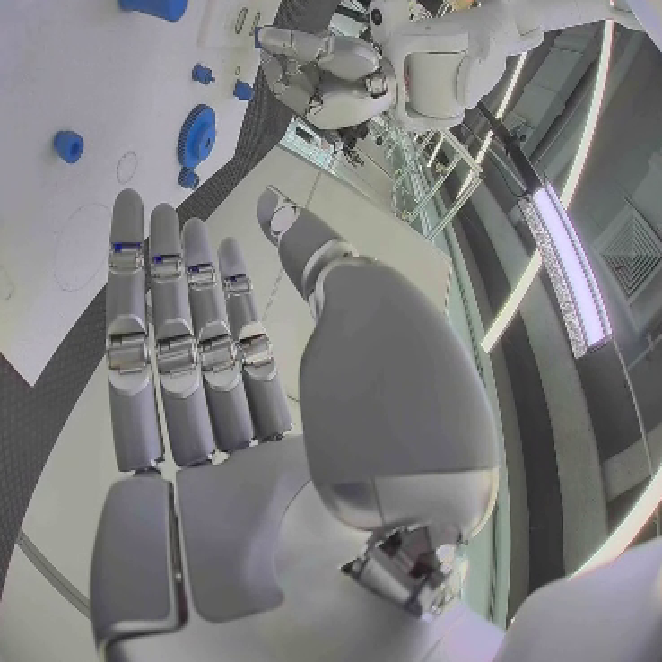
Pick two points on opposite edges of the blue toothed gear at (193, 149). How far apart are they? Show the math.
Physical size ≈ 8.3 cm
Opposite edges: (181, 186), (208, 106)
Size in pixels = sqrt((208 - 181)^2 + (186 - 106)^2) = 84 px
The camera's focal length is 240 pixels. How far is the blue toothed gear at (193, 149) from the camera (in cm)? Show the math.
Distance from the camera = focal length * physical size / size in pixels = 240 * 8.3 / 84 = 23.7 cm
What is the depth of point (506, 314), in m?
1.257
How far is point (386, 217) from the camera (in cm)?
145.4
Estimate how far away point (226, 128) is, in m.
0.332
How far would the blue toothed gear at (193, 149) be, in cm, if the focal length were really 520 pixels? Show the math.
Distance from the camera = focal length * physical size / size in pixels = 520 * 8.3 / 84 = 51.4 cm
